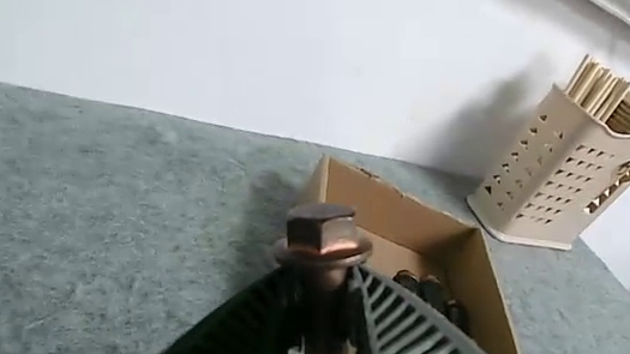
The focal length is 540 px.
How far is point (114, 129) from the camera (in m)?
0.399
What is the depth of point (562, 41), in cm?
57.5
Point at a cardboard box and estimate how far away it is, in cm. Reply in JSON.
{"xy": [419, 239], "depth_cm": 46.8}
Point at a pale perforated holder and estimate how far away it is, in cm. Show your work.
Position in the image: (565, 167)
Opposite edges: (513, 242), (604, 124)
Span in the image = √((604 - 513)² + (242 - 124)²) = 149 px
Physical span ≈ 15.6 cm
Depth = focal length · physical span / span in the image = 540 · 15.6 / 149 = 56.5 cm
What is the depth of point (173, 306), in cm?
31.0
